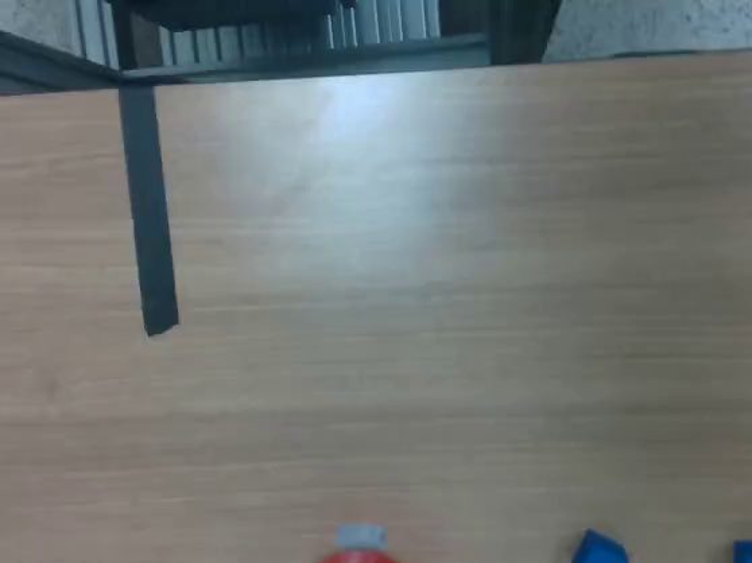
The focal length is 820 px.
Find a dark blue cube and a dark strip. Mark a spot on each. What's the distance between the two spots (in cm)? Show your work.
Dark blue cube: pixel (600, 562), depth ≈ 51.2 cm
Dark strip: pixel (139, 120), depth ≈ 52.1 cm
Gap across the image ≈ 39.8 cm
Depth gap = 52.1 − 51.2 = 0.9 cm
Distance = √(gap across the image² + depth gap²) = √(39.8² + 0.9²) = 39.8 cm
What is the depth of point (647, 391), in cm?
52.2
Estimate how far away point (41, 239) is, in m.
0.54
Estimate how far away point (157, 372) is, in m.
0.55
